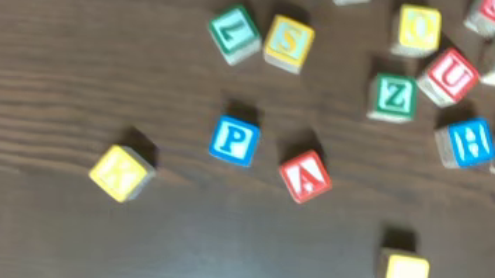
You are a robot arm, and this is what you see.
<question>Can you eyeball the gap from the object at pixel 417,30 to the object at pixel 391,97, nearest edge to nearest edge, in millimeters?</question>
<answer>22</answer>
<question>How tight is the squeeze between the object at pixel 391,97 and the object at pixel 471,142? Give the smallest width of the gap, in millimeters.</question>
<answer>28</answer>
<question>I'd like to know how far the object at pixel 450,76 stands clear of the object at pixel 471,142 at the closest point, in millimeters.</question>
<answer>15</answer>
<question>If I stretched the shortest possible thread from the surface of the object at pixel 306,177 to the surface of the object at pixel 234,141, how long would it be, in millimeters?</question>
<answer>21</answer>
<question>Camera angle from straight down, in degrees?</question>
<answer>5</answer>
